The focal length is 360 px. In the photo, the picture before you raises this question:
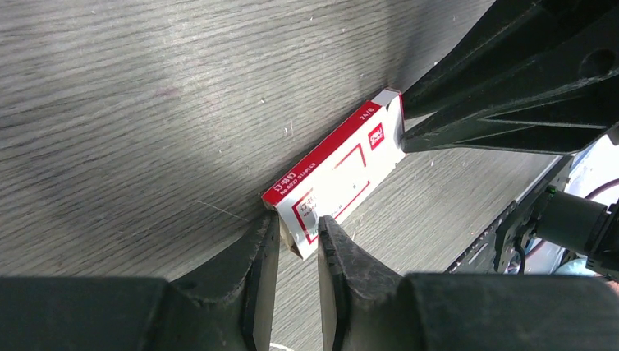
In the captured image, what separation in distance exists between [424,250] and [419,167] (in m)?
0.081

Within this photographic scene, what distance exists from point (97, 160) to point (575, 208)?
0.473 metres

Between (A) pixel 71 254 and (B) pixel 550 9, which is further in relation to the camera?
(B) pixel 550 9

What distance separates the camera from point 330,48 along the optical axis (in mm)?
142

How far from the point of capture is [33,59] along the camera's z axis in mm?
81

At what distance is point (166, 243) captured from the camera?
0.397 feet

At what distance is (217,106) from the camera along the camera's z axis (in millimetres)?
117

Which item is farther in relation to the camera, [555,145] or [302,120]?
[555,145]

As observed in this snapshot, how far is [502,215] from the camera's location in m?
0.380

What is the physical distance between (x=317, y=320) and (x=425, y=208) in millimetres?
108

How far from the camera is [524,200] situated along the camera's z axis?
41.1 centimetres

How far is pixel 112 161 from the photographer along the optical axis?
10.1 cm

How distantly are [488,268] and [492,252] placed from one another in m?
0.020

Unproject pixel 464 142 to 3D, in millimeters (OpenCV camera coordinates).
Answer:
(73, -16, 170)

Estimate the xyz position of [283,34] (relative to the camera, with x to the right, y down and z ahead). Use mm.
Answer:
(-9, -50, 125)

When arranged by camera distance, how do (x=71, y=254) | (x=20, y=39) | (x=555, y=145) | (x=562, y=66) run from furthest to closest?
(x=555, y=145) > (x=562, y=66) > (x=71, y=254) > (x=20, y=39)

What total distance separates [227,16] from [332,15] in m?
0.046

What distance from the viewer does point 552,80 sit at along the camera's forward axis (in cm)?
12.4

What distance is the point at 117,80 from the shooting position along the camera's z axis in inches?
3.72

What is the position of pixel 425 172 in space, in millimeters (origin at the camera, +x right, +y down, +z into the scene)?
(75, -2, 232)

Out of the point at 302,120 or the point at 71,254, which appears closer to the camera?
the point at 71,254

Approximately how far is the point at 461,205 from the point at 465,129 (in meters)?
0.154

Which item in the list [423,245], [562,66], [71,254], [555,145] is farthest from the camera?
[423,245]
